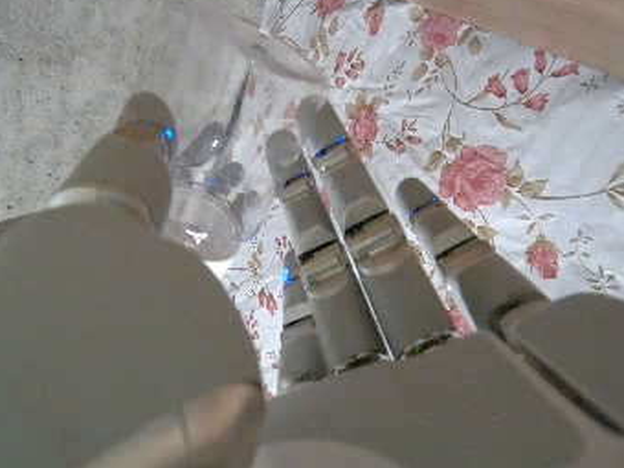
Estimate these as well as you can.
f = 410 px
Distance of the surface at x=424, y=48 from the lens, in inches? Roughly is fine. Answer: 23
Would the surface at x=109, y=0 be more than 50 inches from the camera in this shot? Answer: Nope
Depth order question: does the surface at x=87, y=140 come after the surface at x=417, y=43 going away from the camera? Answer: Yep
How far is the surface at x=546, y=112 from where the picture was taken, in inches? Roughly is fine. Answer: 20
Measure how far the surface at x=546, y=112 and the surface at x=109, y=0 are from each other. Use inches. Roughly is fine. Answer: 26
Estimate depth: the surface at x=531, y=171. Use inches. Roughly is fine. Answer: 20
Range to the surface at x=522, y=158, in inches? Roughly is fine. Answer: 20
